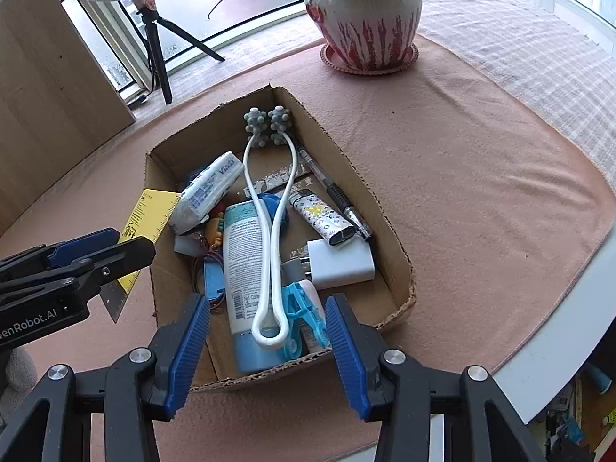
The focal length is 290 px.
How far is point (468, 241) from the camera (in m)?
0.203
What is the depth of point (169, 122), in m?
0.441
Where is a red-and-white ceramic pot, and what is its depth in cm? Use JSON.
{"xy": [368, 20], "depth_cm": 25.9}
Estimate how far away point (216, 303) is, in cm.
23.9
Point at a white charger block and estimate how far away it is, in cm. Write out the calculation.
Position in the image: (347, 263)
Opposite edges: (310, 265), (372, 256)
Size in the image = sqrt((372 - 310)^2 + (265 - 256)^2) = 63 px
True size: about 4.6 cm
Depth = focal length * true size / size in the image = 290 * 4.6 / 63 = 21.2 cm
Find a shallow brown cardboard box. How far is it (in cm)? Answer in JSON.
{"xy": [381, 301], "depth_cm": 20.1}
